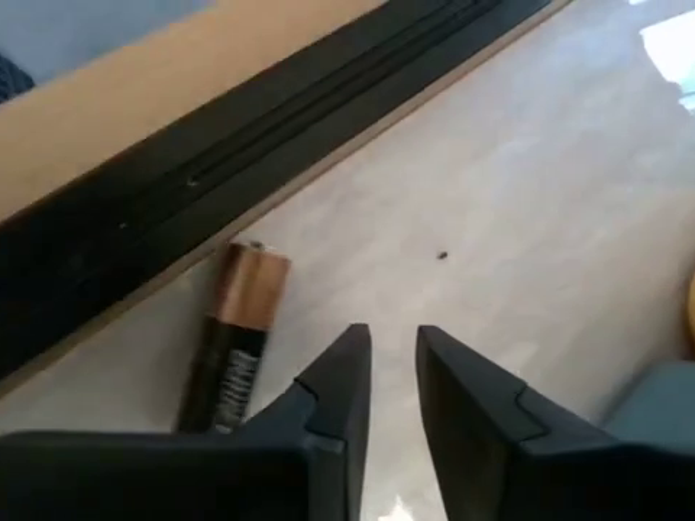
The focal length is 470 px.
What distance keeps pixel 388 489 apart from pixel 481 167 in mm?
93

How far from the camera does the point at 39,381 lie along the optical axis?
8.3cm

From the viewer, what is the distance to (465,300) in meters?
0.135

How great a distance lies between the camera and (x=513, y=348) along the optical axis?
14.7cm

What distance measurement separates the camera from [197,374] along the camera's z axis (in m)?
0.095

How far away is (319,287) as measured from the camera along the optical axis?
0.111m

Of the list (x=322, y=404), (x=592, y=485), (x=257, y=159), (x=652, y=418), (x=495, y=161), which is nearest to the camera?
(x=592, y=485)

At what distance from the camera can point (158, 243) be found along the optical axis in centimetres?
8.2

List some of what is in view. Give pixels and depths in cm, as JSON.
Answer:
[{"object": "black rail", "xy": [158, 188], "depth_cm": 8.0}]

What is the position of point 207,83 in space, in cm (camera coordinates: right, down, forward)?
(-2.6, -3.3, 8.6)

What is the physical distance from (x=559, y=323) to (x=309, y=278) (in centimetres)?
9.4

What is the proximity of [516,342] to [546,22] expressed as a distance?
99 mm

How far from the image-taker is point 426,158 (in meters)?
0.124

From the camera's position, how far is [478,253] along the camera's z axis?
0.136 m

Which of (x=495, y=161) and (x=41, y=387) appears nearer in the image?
(x=41, y=387)

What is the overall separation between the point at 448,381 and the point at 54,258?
67mm

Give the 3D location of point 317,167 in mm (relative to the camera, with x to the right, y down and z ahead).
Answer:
(-7, -21, 106)

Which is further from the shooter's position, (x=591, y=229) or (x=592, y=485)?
(x=591, y=229)
